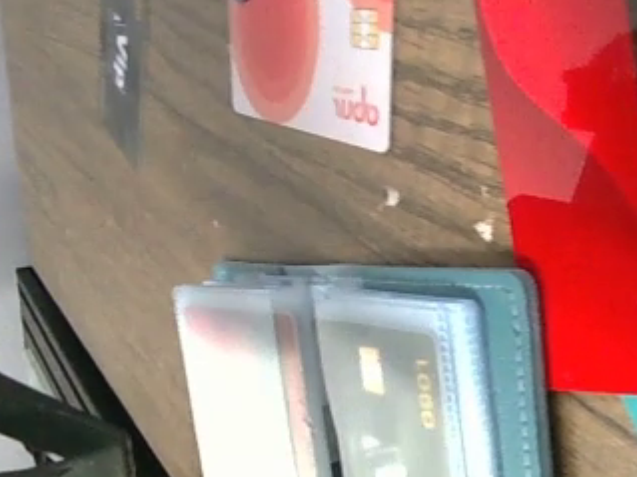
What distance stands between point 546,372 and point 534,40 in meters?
0.061

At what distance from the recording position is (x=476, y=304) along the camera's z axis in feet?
0.496

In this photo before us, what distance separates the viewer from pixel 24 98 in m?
0.529

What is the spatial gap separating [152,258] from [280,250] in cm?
12.5

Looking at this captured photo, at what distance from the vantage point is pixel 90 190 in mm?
424

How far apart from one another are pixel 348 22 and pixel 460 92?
4.4 cm

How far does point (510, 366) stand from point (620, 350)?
2.5cm

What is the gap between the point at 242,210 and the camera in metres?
0.261

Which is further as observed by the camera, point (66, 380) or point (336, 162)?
point (66, 380)

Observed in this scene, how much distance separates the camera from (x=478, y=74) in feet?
0.500

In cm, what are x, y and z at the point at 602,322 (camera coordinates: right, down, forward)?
(4.9, 1.4, 12.9)

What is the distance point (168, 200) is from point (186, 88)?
5.2cm

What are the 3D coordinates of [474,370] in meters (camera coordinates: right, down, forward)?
(0.031, 0.026, 0.152)

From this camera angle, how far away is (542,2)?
134 millimetres

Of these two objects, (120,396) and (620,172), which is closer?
(620,172)

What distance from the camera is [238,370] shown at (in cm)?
22.6

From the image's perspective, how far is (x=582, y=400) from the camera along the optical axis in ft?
0.455

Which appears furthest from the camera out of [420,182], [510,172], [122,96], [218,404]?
[122,96]

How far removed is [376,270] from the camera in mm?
190

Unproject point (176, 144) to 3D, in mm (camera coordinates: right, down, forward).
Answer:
(-52, -35, 306)

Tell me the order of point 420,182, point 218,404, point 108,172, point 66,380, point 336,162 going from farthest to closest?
point 66,380 → point 108,172 → point 218,404 → point 336,162 → point 420,182

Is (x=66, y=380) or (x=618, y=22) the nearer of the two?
(x=618, y=22)
